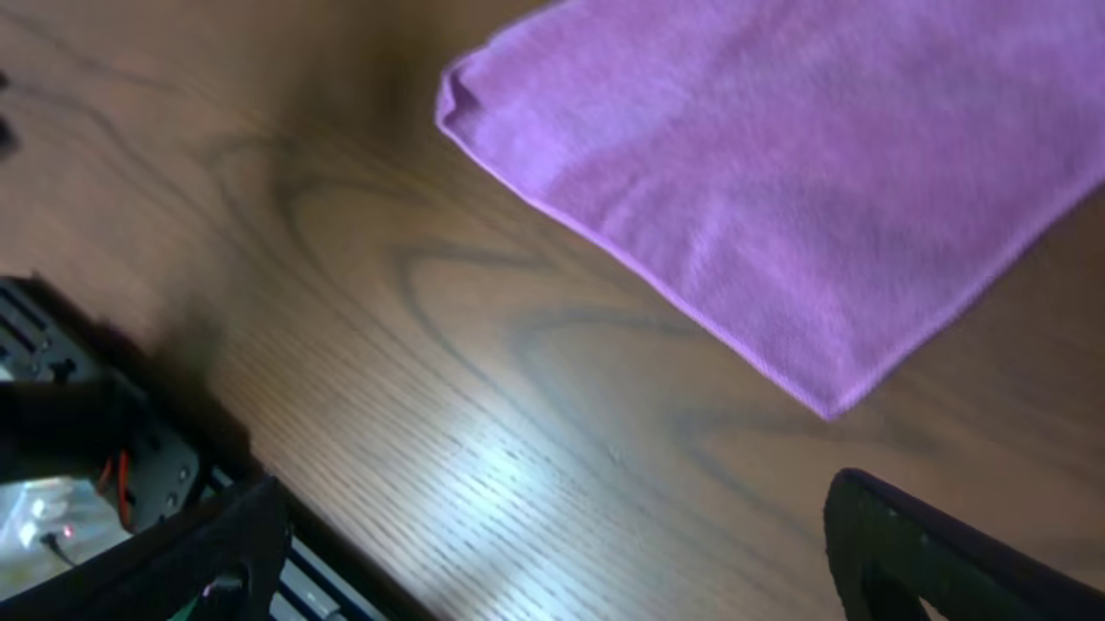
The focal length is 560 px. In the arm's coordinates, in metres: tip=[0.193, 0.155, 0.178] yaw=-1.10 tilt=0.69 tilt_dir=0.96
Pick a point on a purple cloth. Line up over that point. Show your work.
Purple cloth: pixel (815, 154)
Going straight down, the gripper lands at: (690, 443)
Gap right in the image ≈ 0.064 m
Gap up in the image ≈ 0.137 m
Image right, in the arm's axes = (cos(yaw), sin(yaw)) = (cos(-1.10), sin(-1.10)) = (0.454, -0.891)
Image up, in the arm's axes = (-sin(yaw), cos(yaw)) = (0.891, 0.454)
Move = gap right * image right + gap up * image up = 0.064 * (0.454, -0.891) + 0.137 * (0.891, 0.454) = (0.151, 0.005) m
Target = tip + move = (0.193, 0.155) + (0.151, 0.005) = (0.344, 0.160) m
Distance to move = sqrt(0.151^2 + 0.005^2) = 0.151 m
Lined up before the move (within 0.02 m)? 0.151 >= 0.02, so no
